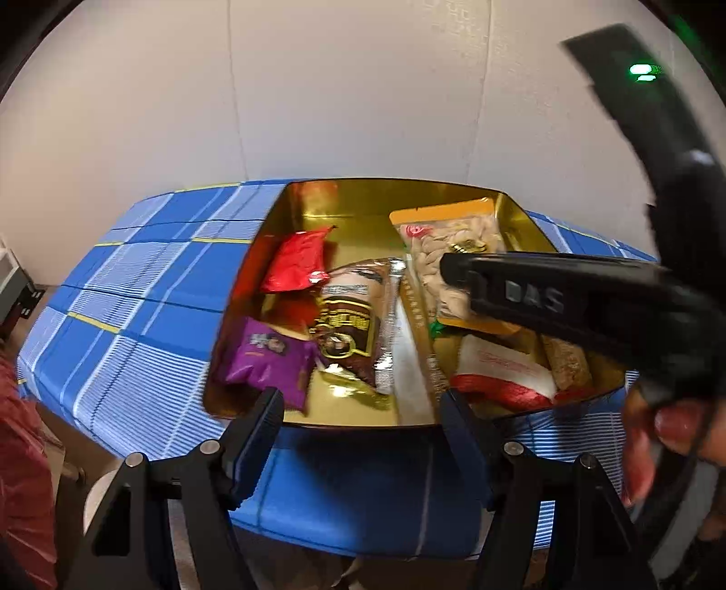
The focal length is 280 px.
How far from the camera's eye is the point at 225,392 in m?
0.14

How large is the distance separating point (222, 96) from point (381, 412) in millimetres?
523

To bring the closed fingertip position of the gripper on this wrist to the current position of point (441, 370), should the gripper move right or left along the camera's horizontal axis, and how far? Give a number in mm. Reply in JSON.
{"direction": "right", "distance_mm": 56}

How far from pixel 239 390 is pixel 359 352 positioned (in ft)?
0.27

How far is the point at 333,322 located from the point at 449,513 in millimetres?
144

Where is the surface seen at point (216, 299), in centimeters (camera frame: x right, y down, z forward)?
(-13.6, -1.6, 23.6)

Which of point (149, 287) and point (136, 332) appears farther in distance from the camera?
point (149, 287)

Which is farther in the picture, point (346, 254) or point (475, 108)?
point (475, 108)

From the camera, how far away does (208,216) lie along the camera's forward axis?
0.35 meters

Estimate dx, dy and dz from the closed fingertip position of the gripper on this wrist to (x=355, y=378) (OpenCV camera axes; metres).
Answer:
(-0.004, 0.006, 0.048)

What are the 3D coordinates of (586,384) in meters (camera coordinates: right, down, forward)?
(0.174, 0.052, 0.159)

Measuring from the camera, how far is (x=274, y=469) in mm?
143

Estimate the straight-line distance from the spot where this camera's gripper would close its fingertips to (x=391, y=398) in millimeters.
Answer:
53

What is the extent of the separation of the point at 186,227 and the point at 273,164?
0.19 metres

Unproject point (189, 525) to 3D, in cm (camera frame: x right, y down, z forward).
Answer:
(-4.0, 4.8, 4.1)

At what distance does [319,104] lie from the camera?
1.104 ft

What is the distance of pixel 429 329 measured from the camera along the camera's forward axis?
199 mm

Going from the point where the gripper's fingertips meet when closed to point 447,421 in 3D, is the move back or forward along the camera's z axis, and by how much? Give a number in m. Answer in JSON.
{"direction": "back", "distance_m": 0.033}

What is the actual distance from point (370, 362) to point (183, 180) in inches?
21.50

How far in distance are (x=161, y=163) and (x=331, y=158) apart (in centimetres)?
37.2

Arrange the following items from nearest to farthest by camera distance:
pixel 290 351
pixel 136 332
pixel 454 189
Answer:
pixel 290 351 < pixel 136 332 < pixel 454 189

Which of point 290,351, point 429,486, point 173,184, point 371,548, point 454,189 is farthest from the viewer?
point 173,184

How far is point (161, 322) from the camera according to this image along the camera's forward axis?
8.46 inches

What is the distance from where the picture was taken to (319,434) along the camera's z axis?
124 mm

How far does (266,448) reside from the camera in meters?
0.09

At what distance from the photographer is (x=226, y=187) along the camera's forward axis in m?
0.42
